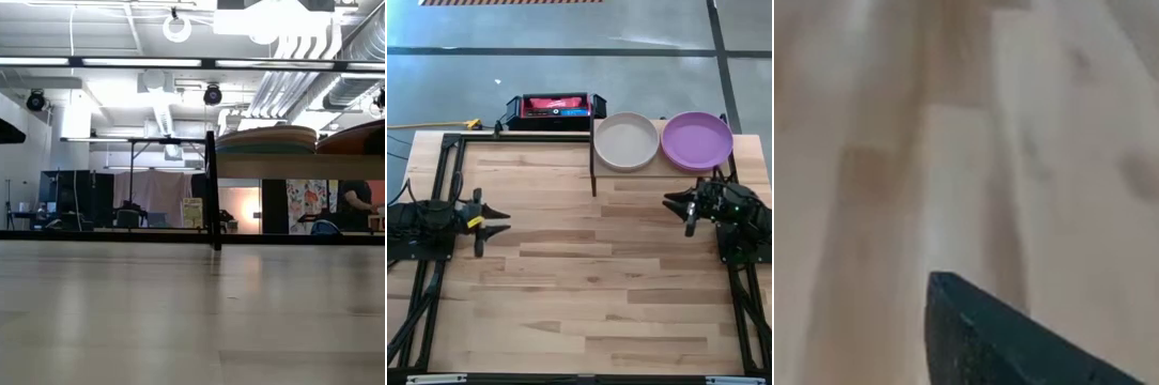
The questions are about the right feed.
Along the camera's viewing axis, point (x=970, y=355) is 8.9 cm out.
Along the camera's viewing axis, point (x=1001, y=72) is 45.8 cm out.
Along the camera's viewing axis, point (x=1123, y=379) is 7.7 cm out.
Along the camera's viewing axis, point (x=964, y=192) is 35.6 cm out.
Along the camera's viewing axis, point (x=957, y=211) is 34.3 cm out.
